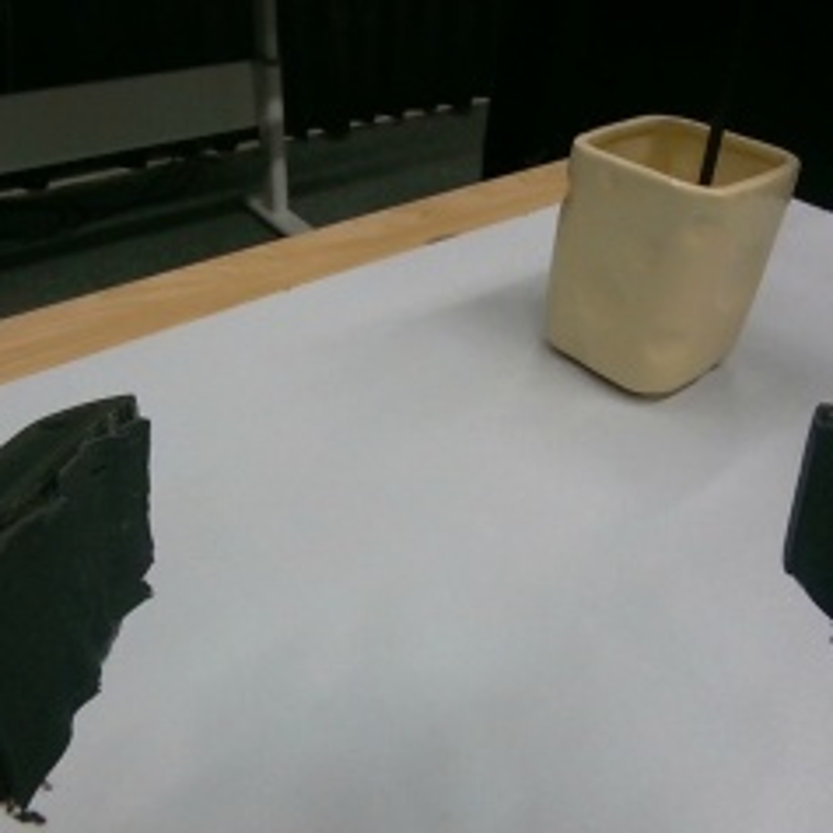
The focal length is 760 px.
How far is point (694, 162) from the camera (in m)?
0.38
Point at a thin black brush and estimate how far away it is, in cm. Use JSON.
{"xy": [715, 141], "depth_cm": 34.4}
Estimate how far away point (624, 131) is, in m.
0.37
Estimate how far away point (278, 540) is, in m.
0.30
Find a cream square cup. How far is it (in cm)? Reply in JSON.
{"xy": [670, 257], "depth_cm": 32.8}
